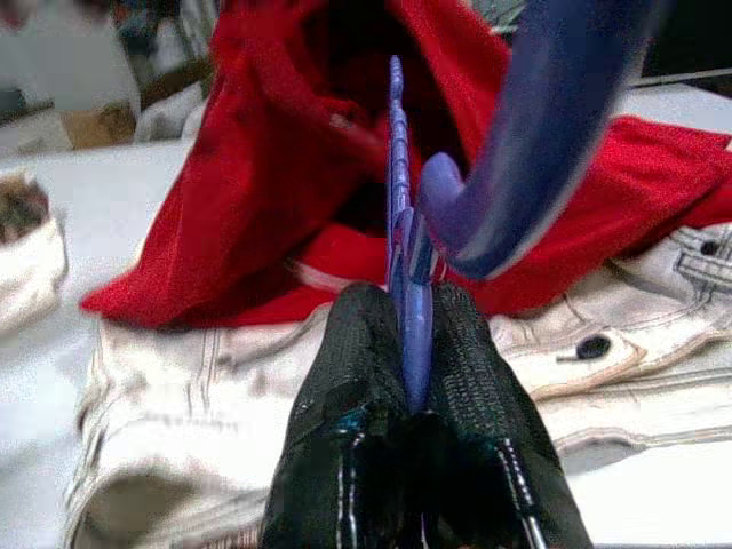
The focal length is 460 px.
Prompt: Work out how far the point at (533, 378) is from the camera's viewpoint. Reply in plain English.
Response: Looks like 8.9 inches.

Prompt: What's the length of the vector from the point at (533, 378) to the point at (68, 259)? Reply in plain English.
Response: I'd say 16.4 inches.

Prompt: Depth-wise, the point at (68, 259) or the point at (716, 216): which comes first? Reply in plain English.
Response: Should be the point at (716, 216).

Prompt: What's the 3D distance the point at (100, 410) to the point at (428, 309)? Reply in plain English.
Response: I'd say 9.2 inches.

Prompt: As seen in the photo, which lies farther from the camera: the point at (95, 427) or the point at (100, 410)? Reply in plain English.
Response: The point at (100, 410) is farther.

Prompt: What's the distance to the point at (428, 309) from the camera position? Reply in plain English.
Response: 2.9 inches, roughly.

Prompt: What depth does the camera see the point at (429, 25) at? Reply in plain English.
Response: Around 8.4 inches.

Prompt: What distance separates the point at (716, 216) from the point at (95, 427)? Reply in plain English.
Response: It's about 13.1 inches.

